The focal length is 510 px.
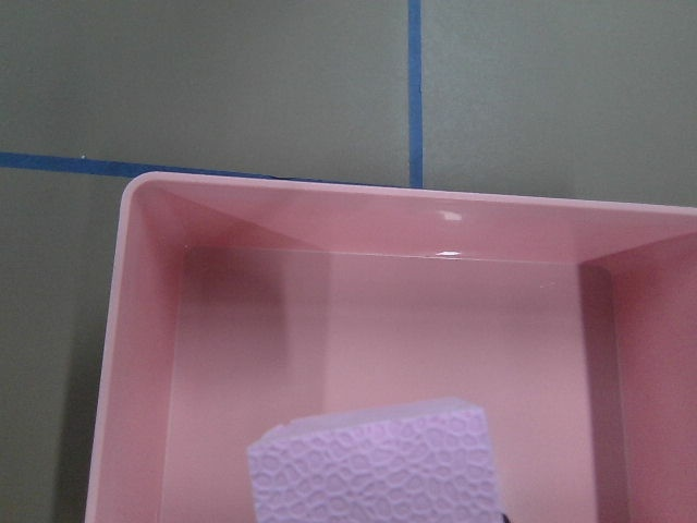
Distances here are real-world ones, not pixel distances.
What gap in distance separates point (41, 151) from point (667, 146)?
46.5cm

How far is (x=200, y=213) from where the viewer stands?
275 mm

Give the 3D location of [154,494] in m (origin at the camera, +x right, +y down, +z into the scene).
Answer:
(-0.111, 0.132, 0.289)

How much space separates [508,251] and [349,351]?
0.126m

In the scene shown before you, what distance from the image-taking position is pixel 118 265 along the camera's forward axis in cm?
22.7

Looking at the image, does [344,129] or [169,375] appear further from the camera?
[344,129]

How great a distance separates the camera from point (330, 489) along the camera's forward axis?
0.553ft

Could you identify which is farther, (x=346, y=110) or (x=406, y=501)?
(x=346, y=110)

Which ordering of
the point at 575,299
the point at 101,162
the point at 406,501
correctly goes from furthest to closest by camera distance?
the point at 575,299
the point at 101,162
the point at 406,501

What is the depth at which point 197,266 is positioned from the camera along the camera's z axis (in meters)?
0.329

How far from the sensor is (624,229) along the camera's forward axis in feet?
0.972

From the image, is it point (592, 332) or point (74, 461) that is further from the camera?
point (592, 332)

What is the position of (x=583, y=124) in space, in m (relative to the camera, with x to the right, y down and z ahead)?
(0.184, -0.109, 0.397)

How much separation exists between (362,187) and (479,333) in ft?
0.513

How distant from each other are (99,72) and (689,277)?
407 millimetres

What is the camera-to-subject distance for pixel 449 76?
0.388 metres

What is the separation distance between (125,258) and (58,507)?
0.578 feet

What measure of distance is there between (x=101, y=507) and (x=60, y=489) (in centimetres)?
11.2

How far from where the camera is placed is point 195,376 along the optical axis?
0.318m

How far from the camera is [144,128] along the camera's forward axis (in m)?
0.347

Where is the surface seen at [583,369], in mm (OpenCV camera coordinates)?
(164, 74, 354)

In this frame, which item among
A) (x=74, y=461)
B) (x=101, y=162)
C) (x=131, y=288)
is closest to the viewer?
(x=131, y=288)

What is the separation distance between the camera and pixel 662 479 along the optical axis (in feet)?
1.033
